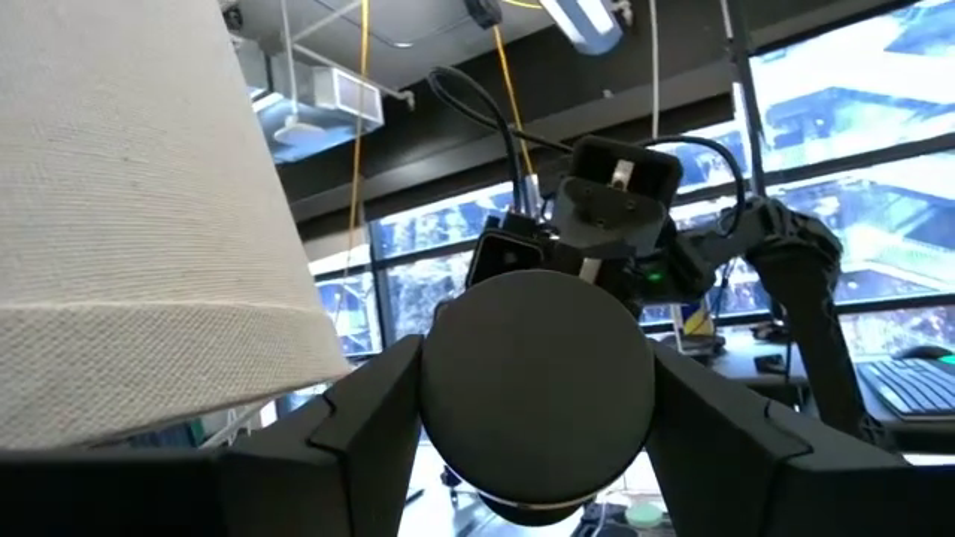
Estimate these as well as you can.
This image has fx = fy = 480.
### Does the dark disc at (539, 357) surpass 4 inches in width?
no

### Could you estimate how far the dark disc at (539, 357) is from the camera?
3.6 inches

